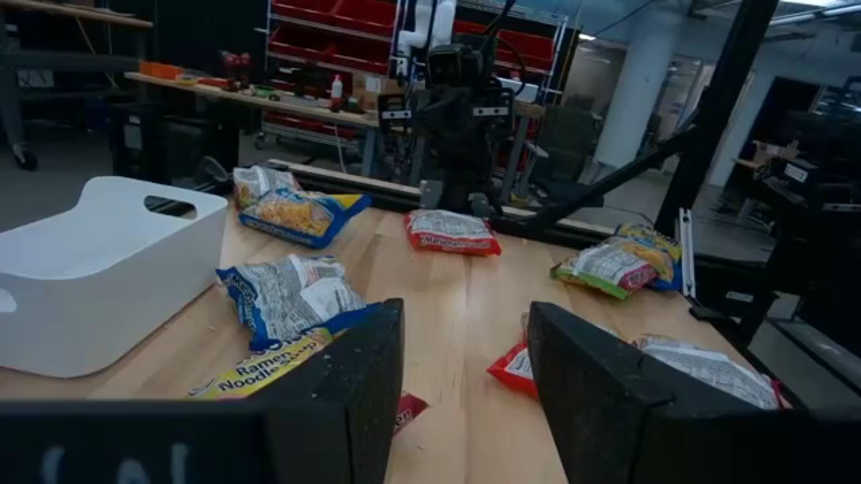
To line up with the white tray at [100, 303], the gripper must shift left.
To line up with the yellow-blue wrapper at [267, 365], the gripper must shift left.
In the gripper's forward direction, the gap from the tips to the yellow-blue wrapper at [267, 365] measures 15 cm.
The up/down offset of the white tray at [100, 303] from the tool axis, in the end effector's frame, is 8 cm down.
